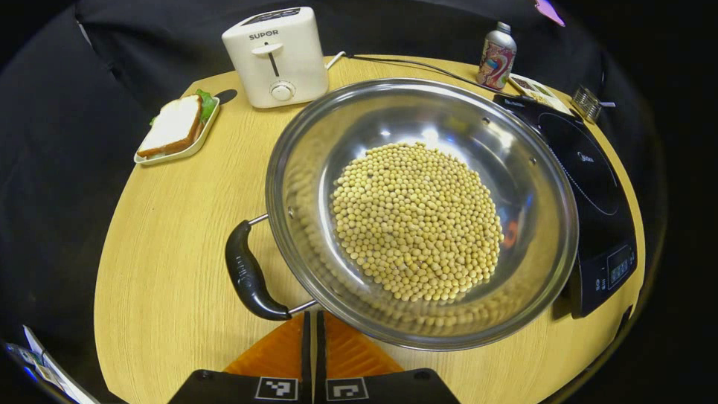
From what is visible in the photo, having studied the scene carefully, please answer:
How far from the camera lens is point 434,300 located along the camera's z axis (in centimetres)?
17.1

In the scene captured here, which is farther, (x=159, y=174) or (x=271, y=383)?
(x=159, y=174)

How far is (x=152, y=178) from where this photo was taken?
246mm

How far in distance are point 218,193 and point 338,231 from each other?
0.152 meters

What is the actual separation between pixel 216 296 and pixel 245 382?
0.156 metres

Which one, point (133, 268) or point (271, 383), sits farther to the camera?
point (133, 268)

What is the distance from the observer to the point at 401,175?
0.231 m

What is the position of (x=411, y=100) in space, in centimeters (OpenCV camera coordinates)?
(5.8, -11.9, 22.2)

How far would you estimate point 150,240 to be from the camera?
0.198 m

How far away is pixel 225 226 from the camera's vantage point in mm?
215

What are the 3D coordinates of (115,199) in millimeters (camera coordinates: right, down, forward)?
(-644, -23, 386)

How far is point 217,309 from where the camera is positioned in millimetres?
169

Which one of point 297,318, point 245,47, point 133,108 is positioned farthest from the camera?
point 133,108

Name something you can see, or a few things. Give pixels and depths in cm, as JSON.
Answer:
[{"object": "pot", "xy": [422, 212], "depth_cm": 21.3}, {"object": "table", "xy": [172, 242], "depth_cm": 20.0}]

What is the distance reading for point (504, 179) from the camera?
0.734 feet

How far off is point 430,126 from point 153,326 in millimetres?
391

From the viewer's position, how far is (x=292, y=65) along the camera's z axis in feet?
0.801

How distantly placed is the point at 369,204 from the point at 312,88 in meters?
0.205
